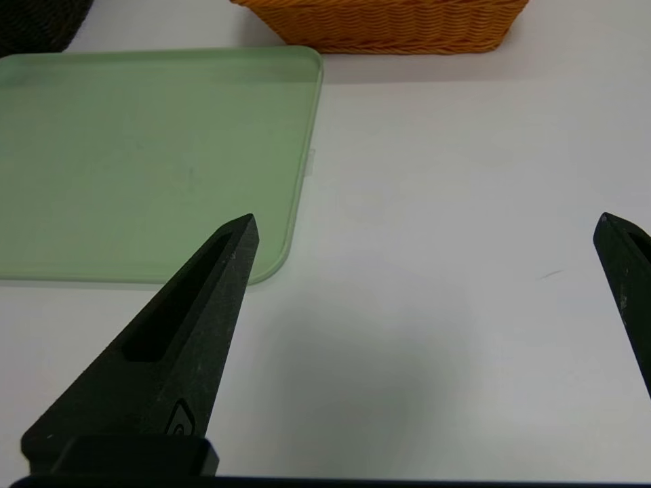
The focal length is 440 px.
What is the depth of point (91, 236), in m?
0.371
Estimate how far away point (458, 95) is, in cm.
42.1
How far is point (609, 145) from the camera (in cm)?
37.9
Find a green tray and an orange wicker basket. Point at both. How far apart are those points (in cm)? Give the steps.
Green tray: pixel (122, 148), depth ≈ 41.7 cm
Orange wicker basket: pixel (336, 26), depth ≈ 42.0 cm
Offset across the image ≈ 23.6 cm
Depth offset = 42.0 − 41.7 = 0.3 cm
Distance = √(offset across the image² + depth offset²) = √(23.6² + 0.3²) = 23.6 cm
